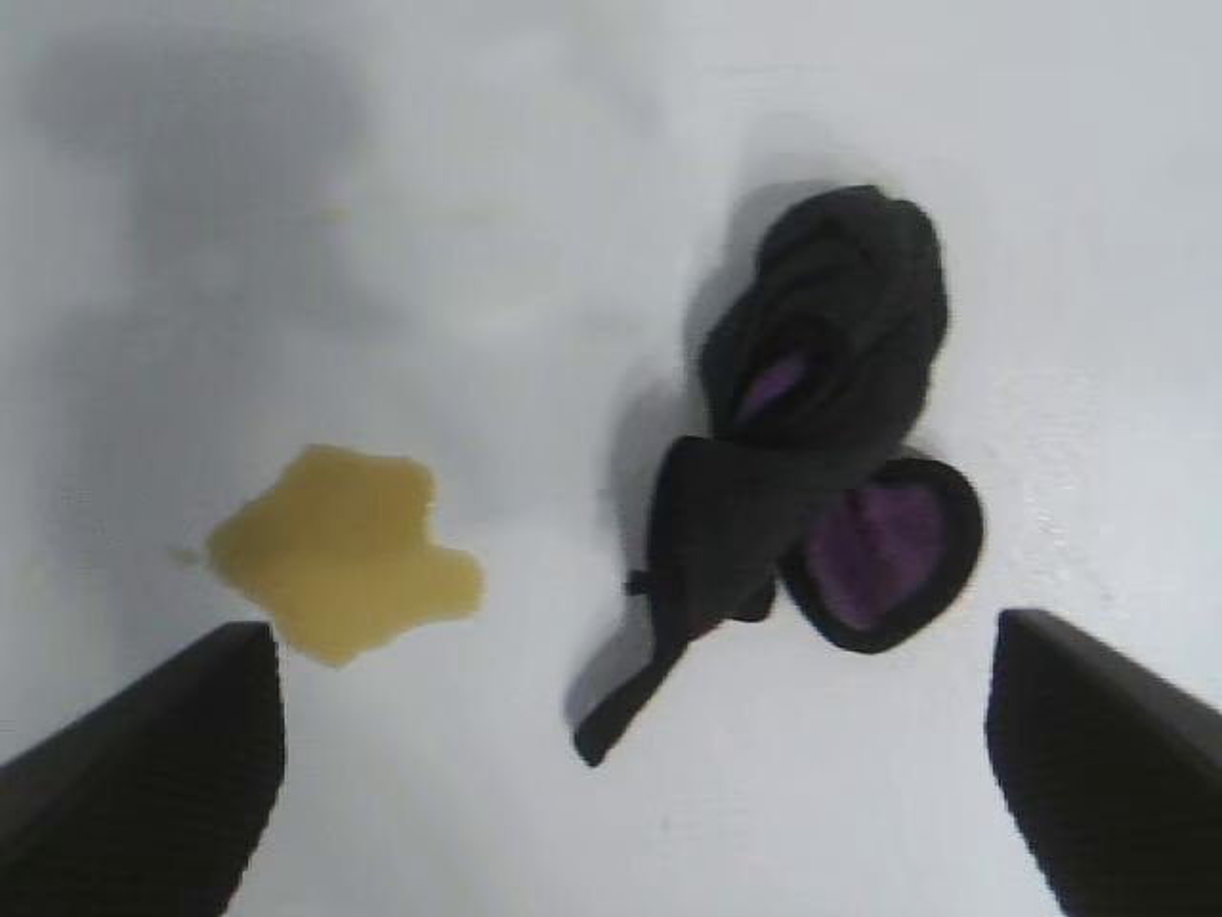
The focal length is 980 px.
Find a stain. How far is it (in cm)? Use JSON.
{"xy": [333, 553], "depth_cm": 27.7}
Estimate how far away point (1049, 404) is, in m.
0.248
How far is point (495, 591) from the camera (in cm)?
27.2
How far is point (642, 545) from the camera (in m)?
0.265
